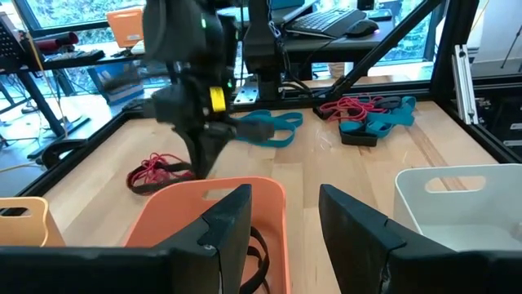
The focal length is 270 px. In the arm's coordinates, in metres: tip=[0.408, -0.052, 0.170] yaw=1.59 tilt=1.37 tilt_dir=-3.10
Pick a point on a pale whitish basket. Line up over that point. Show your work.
Pale whitish basket: pixel (470, 220)
Where the gripper would land: below the image
Error right in the image: about 0.200 m
Error up in the image: about 0.123 m
Image right, in the arm's axes = (cos(yaw), sin(yaw)) = (cos(1.59), sin(1.59)) = (-0.019, 1.000)
Image up, in the arm's axes = (-sin(yaw), cos(yaw)) = (-1.000, -0.019)
Move = error right * image right + error up * image up = 0.200 * (-0.019, 1.000) + 0.123 * (-1.000, -0.019) = (-0.127, 0.198) m
Goal = tip + move = (0.408, -0.052) + (-0.127, 0.198) = (0.281, 0.146) m
Distance to move = sqrt((-0.127)^2 + 0.198^2) = 0.235 m
Lined up before moving (within 0.02 m)? 0.235 >= 0.02, so no
